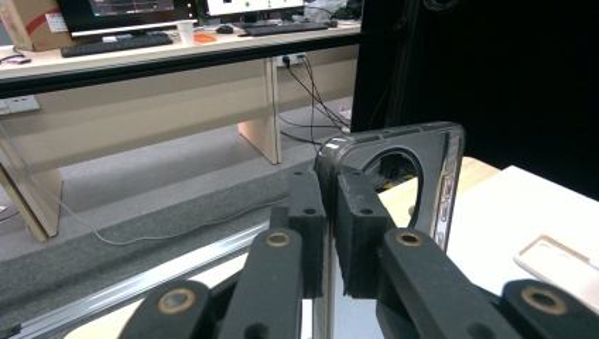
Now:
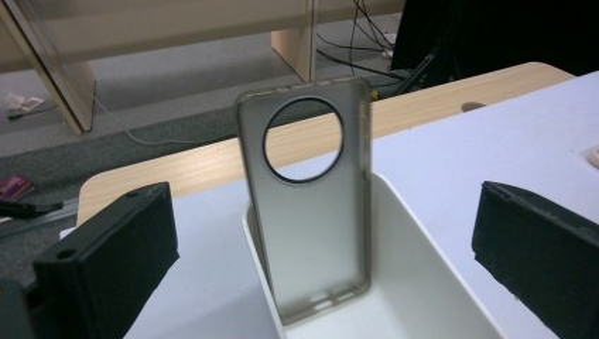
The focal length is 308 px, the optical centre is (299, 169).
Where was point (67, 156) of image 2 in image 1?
[28, 267]
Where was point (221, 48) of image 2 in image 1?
[190, 137]
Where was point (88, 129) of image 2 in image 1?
[53, 234]
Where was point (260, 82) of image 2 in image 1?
[230, 167]
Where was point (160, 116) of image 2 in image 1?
[131, 212]
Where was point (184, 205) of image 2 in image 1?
out of view
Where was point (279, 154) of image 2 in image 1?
hidden
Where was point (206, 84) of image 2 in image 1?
[177, 174]
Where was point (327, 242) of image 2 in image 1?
out of view
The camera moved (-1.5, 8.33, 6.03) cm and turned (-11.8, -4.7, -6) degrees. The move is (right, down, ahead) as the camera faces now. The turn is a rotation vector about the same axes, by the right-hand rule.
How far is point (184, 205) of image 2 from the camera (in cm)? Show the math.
Same point in image 1: out of view, so can't triangulate
Estimated depth ≈ 30.6 cm
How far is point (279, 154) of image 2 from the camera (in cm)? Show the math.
Same point in image 1: hidden, so can't triangulate
Estimated depth ≈ 39.3 cm
